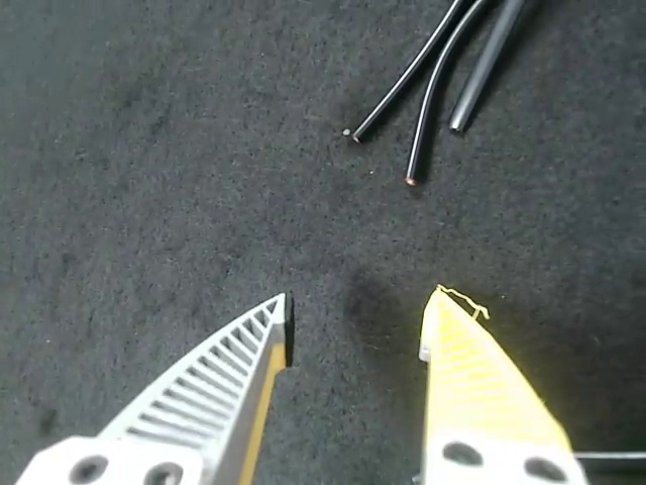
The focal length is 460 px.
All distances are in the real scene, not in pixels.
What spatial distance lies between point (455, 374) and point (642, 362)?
5.5 centimetres

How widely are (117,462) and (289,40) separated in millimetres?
129

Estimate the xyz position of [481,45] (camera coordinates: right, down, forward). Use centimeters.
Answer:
(4.8, -5.4, 13.1)

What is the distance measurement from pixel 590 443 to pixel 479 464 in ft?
0.208

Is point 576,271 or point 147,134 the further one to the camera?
point 147,134

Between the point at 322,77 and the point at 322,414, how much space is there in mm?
104

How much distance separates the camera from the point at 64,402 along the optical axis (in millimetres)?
171

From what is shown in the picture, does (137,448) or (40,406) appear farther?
(40,406)

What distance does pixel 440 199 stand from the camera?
13.1 cm

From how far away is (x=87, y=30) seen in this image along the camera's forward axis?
0.181m

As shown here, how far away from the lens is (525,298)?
0.401 feet

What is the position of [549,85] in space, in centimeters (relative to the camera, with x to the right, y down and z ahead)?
(6.4, -4.1, 12.4)

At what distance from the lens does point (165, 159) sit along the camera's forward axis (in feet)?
0.539

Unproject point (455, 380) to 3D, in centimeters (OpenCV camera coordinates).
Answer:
(2.9, 2.9, 9.2)

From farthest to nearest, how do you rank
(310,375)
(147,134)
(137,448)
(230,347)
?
1. (147,134)
2. (310,375)
3. (230,347)
4. (137,448)

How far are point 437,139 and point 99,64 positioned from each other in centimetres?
13.2

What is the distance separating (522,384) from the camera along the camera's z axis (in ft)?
0.292

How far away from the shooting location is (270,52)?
15.3cm

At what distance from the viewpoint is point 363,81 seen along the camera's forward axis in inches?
5.57

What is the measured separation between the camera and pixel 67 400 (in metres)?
0.170

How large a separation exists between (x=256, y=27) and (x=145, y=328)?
0.362 ft

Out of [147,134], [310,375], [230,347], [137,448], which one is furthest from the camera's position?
[147,134]
